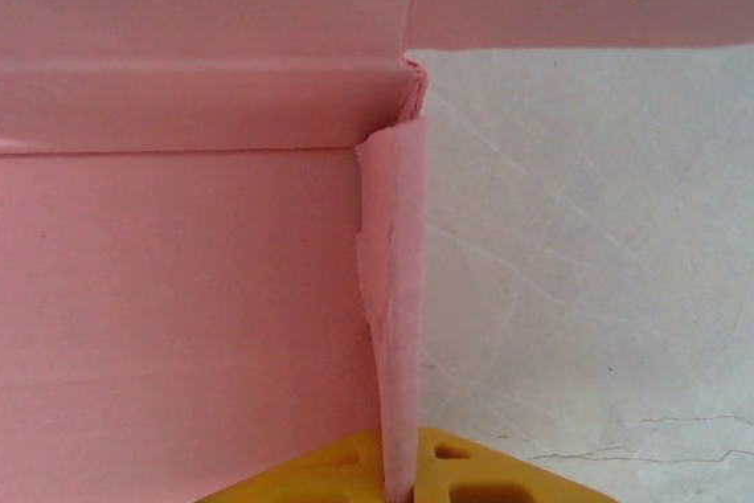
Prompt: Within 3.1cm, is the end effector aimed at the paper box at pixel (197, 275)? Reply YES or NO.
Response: NO

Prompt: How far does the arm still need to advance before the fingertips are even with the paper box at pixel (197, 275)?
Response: about 0.9in

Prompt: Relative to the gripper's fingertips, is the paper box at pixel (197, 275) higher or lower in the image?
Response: higher

